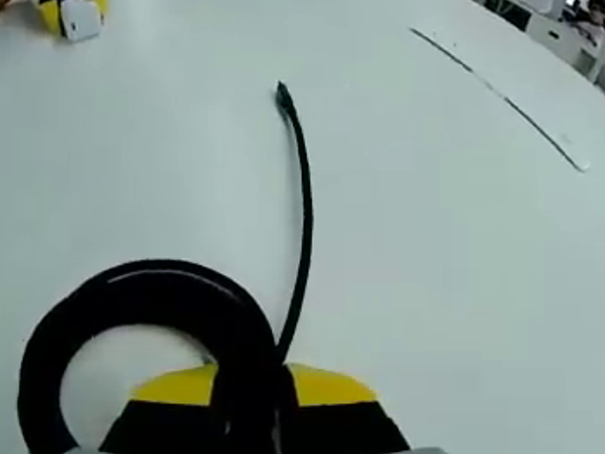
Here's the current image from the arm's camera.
Range to the spot at pixel <538, 85>? Reply in plain English. -> It's roughly 44.1 centimeters from the lens.
The spot at pixel <465, 434> to the spot at pixel <538, 85>, how far? Reply in plain English. -> It comes to 52.1 centimeters.
Which of these is closer to the viewer: the spot at pixel <373, 146> or the spot at pixel <19, 226>? Reply in plain English. -> The nearer one is the spot at pixel <19, 226>.
